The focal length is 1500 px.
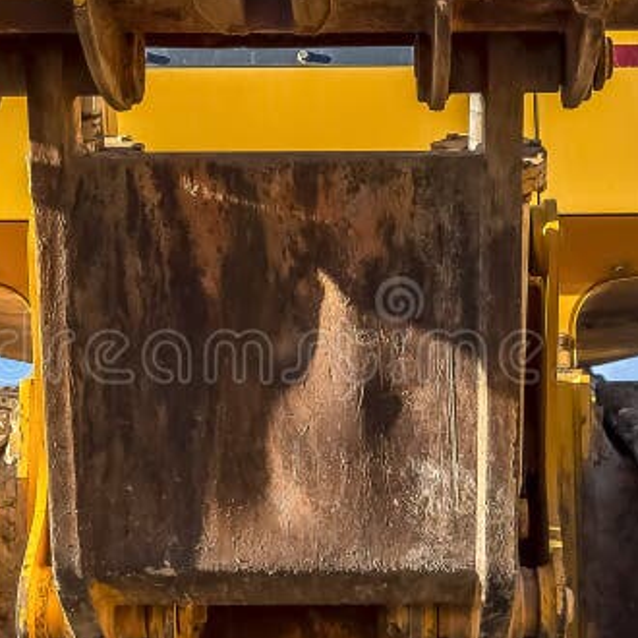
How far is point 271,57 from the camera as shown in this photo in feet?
11.0

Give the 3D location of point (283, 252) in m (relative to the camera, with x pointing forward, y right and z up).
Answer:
(2.53, -0.06, 0.11)

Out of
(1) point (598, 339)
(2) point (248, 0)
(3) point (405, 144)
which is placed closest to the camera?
(2) point (248, 0)

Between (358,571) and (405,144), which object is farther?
(405,144)

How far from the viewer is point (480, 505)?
8.45 feet

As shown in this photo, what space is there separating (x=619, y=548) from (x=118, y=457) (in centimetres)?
129

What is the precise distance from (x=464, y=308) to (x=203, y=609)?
2.64 feet

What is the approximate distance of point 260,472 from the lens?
259 centimetres

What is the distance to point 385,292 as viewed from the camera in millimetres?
2539

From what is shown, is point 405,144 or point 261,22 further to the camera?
point 405,144

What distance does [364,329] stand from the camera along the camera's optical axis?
2552 mm

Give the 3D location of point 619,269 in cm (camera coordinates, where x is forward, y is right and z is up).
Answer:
(342, 68, 11)

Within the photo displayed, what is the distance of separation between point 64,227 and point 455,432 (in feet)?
2.45

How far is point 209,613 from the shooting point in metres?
2.97

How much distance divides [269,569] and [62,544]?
1.18 ft

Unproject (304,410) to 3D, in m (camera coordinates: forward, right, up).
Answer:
(2.58, -0.03, -0.16)

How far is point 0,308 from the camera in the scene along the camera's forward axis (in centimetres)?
397

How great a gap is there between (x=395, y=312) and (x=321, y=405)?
0.20 meters

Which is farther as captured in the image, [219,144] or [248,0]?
[219,144]

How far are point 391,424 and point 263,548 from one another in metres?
0.31

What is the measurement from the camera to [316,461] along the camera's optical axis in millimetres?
2585

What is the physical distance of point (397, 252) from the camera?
252cm

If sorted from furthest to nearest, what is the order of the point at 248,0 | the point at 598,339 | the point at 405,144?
the point at 598,339 → the point at 405,144 → the point at 248,0
